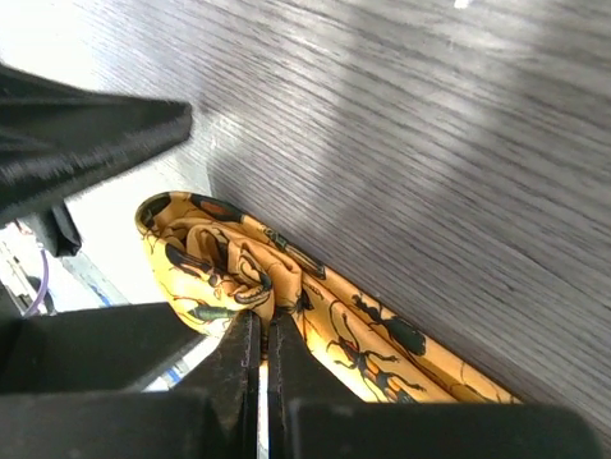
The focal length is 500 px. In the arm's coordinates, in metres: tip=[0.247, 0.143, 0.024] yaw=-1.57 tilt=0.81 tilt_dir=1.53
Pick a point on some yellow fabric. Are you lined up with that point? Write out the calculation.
Yellow fabric: pixel (220, 264)
Spot straight below the gripper: (306, 294)
Offset right in the picture ≈ -0.022 m
Offset up in the picture ≈ 0.009 m
Picture right, in the arm's axes = (cos(yaw), sin(yaw)) = (cos(-1.57), sin(-1.57)) = (0.001, -1.000)
Picture up, in the arm's axes = (-sin(yaw), cos(yaw)) = (1.000, 0.001)
Move = offset right × picture right + offset up × picture up = -0.022 × (0.001, -1.000) + 0.009 × (1.000, 0.001) = (0.009, 0.022) m
Goal = tip + move = (0.247, 0.143) + (0.009, 0.022) = (0.256, 0.165) m
Length of the move = √(0.009² + 0.022²) = 0.024 m
Lined up (within 0.02 m)? 0.024 ≥ 0.02, so no
